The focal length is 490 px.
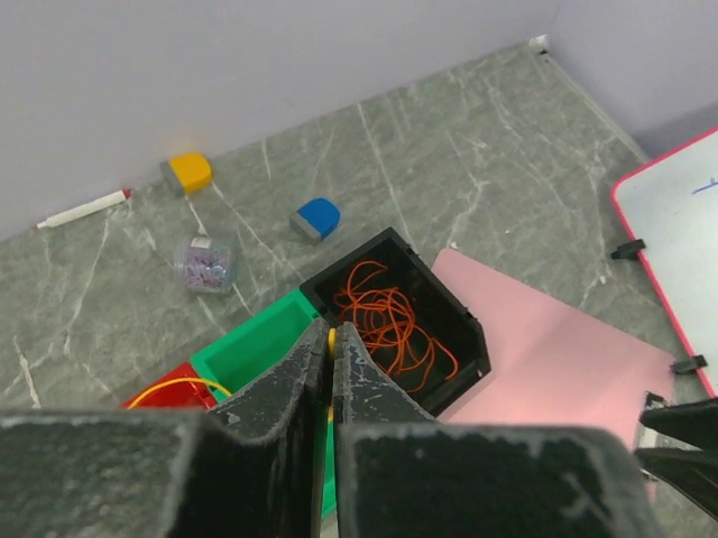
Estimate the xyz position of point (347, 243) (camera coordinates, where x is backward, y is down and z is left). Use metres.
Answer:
(-0.590, -0.030, 0.014)

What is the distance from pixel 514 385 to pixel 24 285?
549 millimetres

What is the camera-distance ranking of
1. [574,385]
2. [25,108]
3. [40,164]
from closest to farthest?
[25,108]
[40,164]
[574,385]

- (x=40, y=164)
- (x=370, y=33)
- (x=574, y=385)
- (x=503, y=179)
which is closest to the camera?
(x=40, y=164)

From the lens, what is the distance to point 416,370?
0.527 meters

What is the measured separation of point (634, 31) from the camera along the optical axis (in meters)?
0.701

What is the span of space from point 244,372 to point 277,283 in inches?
4.33

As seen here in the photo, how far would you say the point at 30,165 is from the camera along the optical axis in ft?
1.600

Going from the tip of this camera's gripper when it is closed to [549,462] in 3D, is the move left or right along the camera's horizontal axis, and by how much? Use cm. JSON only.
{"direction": "right", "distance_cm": 2.0}

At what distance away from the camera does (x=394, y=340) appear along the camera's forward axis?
53.5cm

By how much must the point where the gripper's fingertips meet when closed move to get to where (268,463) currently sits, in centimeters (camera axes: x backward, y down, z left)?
(10.4, 0.0, 0.1)

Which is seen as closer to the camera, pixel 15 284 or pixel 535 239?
pixel 15 284

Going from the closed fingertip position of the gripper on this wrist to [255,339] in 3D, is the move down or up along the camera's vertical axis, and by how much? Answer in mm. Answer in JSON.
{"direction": "down", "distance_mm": 50}

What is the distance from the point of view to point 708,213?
56.3 cm

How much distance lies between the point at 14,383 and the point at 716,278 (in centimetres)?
75.8

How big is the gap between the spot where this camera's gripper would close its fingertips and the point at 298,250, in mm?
435

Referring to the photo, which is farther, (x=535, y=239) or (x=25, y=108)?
(x=535, y=239)

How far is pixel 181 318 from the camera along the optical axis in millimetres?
524

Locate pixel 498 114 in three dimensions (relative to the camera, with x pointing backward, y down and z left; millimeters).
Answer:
(-716, -227, -206)

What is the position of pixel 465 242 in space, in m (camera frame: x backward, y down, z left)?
(-0.612, -0.033, -0.133)

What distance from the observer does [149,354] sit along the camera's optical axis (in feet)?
1.652

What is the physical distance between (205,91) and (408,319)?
34.0 centimetres

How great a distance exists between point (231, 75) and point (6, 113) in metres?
0.219

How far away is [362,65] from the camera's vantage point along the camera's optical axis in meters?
0.638

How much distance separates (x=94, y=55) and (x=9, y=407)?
34.6cm

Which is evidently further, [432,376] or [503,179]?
[503,179]

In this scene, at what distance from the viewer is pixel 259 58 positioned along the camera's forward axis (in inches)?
21.17
